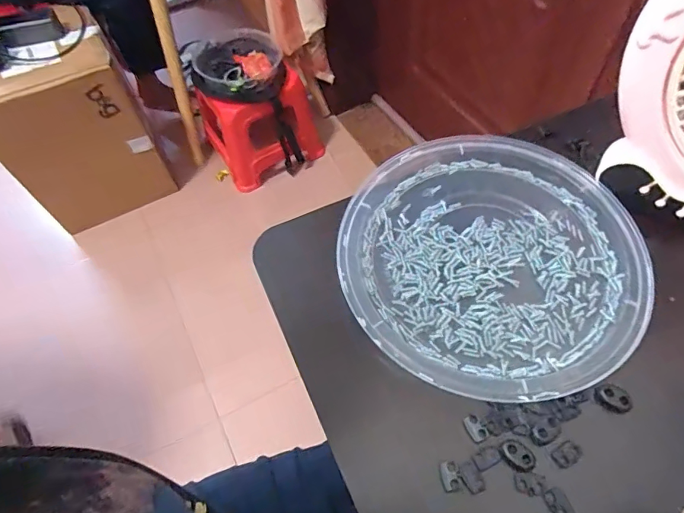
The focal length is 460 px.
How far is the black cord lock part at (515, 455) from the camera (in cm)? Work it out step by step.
Edge pixels: (503, 442), (532, 470)
Physical size ~ 2.6 cm
Size in pixels = sqrt((532 - 503)**2 + (470 - 442)**2) = 40 px
Distance = focal length * physical size / size in pixels = 460 * 2.6 / 40 = 29.9 cm
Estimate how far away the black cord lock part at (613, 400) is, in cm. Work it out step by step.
Edge pixels: (596, 388), (630, 410)
Physical size ~ 2.8 cm
Size in pixels = sqrt((630 - 596)**2 + (410 - 388)**2) = 40 px
Distance = focal length * physical size / size in pixels = 460 * 2.8 / 40 = 32.2 cm
